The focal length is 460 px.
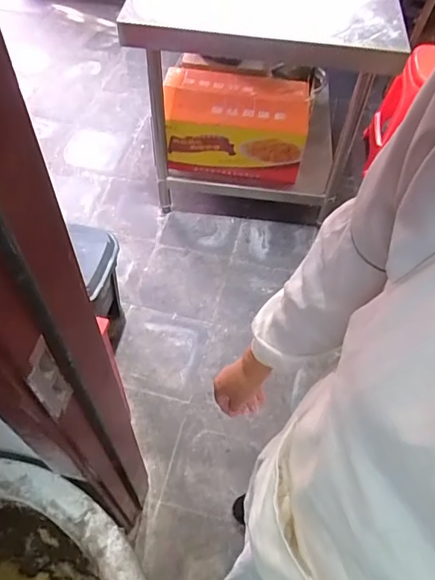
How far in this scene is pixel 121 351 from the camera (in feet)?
5.401

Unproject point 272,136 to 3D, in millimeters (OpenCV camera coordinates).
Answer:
(196, -544, 1642)

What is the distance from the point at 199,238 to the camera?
6.193 feet

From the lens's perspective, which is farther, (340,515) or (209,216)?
(209,216)

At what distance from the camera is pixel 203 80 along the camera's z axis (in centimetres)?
175.4

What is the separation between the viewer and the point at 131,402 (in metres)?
1.475

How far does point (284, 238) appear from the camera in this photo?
74.64 inches

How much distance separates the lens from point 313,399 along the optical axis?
1.565 ft

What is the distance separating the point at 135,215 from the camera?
6.479 ft

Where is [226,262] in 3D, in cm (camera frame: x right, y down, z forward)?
(3.4, -11.0, 182.5)

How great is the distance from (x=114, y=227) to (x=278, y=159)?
2.344ft

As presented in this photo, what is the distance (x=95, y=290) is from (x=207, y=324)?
1.648 feet

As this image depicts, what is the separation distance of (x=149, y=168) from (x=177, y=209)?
0.825 ft

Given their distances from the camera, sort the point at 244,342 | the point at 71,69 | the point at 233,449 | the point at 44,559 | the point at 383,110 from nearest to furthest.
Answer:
the point at 44,559
the point at 233,449
the point at 244,342
the point at 383,110
the point at 71,69

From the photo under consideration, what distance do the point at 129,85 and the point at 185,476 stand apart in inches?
79.08

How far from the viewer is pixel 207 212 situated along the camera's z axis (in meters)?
1.953

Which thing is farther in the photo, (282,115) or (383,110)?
(383,110)

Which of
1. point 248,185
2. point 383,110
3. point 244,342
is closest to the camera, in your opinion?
point 244,342

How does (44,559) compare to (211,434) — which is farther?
(211,434)

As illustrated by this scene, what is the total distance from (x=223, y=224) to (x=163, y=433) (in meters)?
0.885

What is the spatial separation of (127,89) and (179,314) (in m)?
1.415

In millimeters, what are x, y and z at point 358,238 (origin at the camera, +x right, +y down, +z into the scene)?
(107, -39, 353)

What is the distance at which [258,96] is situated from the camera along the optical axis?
67.99 inches
